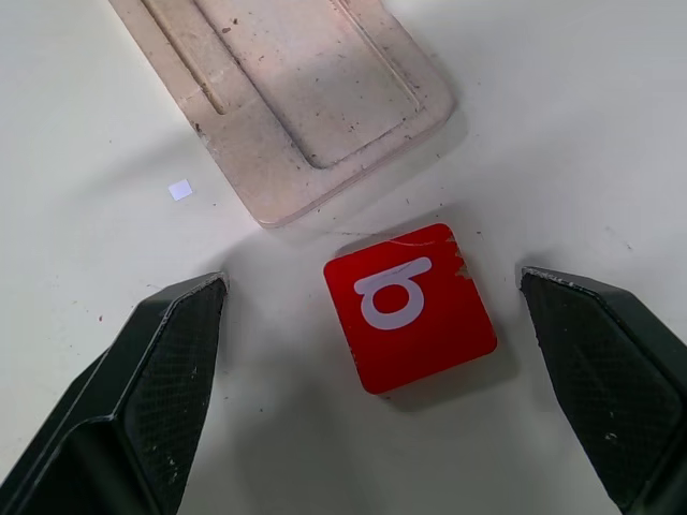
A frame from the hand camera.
1. How do the spot at pixel x=432, y=82 and the spot at pixel x=395, y=467 compare, which is closer to the camera?
[A] the spot at pixel x=395, y=467
[B] the spot at pixel x=432, y=82
[A]
2. depth of the spot at pixel x=25, y=356
[A] 3.6 centimetres
[B] 10.5 centimetres
[C] 6.1 centimetres
[B]
3. Distance from the spot at pixel x=432, y=82 to the spot at pixel x=243, y=69?
[A] 8.6 centimetres
[B] 5.2 centimetres
[B]
4. Work out how far the spot at pixel x=174, y=88 is from the camera's viewpoint.
[A] 11.5 centimetres
[B] 3.7 centimetres
[C] 6.5 centimetres
[A]
5. If you stretched a string from the spot at pixel x=395, y=467 straight to the spot at pixel x=616, y=196, how long would it be?
[A] 4.4 centimetres
[B] 9.1 centimetres
[B]
6. How far does the camera sit from the spot at pixel x=616, y=196?
[A] 5.8 centimetres
[B] 11.3 centimetres
[B]
